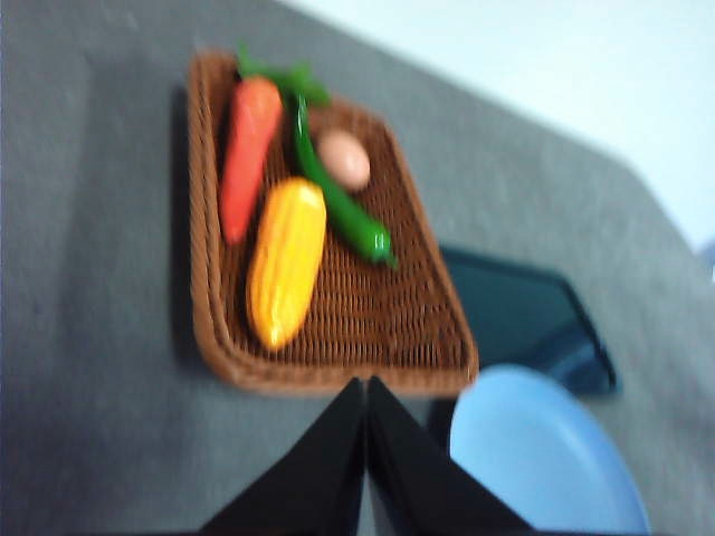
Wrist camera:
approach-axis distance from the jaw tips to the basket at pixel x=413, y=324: 9.6 inches.
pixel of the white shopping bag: White shopping bag not found.
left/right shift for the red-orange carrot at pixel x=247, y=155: 3.5 inches left.
